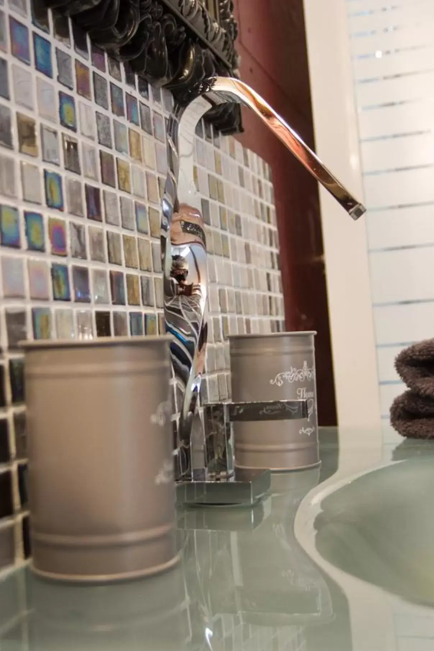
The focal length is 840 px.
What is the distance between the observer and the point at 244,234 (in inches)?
42.0

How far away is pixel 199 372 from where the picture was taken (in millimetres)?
636

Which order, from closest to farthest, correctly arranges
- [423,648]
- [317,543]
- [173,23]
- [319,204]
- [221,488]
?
[423,648] → [317,543] → [221,488] → [173,23] → [319,204]

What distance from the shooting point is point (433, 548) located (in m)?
0.64

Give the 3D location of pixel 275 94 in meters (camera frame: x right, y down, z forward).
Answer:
(0.09, -0.36, 1.33)

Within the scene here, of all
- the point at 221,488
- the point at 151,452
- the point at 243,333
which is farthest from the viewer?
the point at 243,333

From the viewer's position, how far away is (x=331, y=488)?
0.67m

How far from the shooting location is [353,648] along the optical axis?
338mm

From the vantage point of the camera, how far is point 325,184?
0.68m

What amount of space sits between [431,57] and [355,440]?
750 millimetres

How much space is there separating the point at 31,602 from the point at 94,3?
1.36 feet

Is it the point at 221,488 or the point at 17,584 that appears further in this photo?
the point at 221,488

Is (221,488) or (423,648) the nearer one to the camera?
(423,648)

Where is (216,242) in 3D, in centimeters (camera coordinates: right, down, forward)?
(0, -9, 96)

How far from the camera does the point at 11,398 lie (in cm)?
51

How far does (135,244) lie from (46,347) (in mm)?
299

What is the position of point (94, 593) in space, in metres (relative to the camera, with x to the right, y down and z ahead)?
(-0.06, 0.14, 0.42)

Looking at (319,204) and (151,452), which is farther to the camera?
(319,204)

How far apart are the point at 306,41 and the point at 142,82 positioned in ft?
2.41

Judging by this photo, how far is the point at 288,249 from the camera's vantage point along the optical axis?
1.28m

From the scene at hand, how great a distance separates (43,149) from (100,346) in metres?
0.21

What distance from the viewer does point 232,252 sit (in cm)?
101

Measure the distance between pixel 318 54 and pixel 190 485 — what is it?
94 cm
